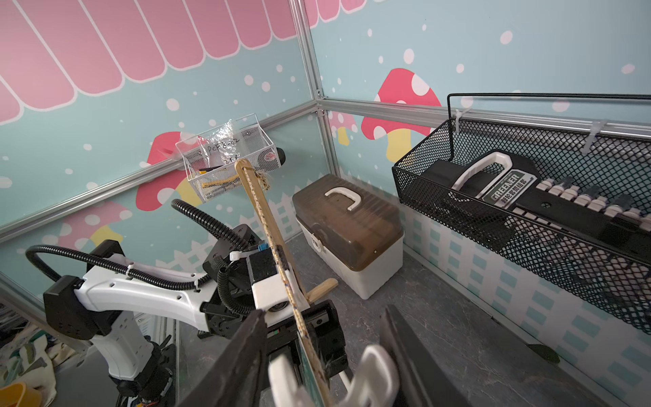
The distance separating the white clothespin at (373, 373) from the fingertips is 3 cm.
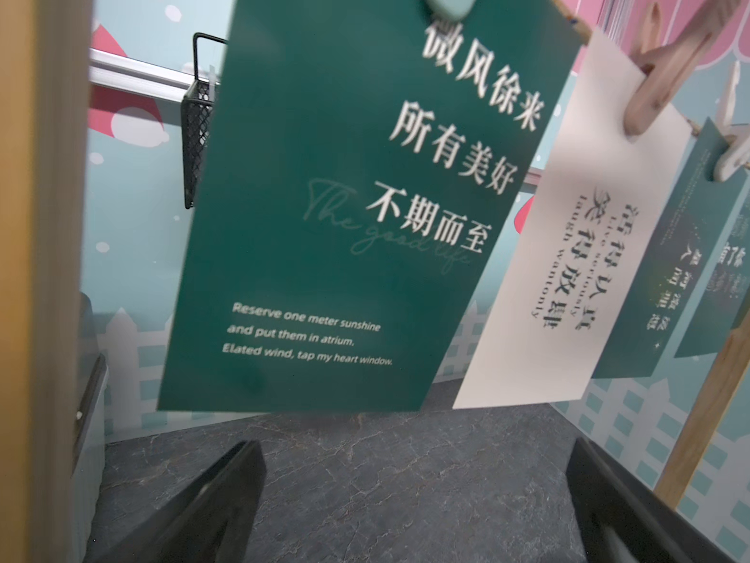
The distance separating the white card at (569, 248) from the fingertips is 12 cm.
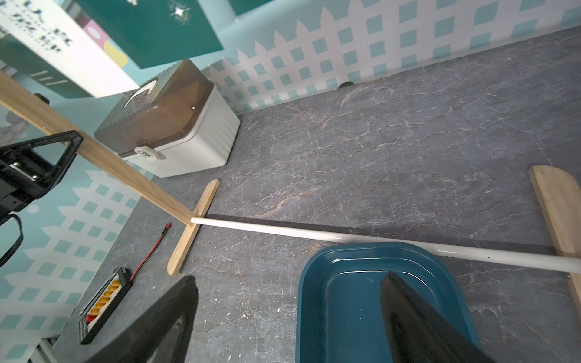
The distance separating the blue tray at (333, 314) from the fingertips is 23 cm.
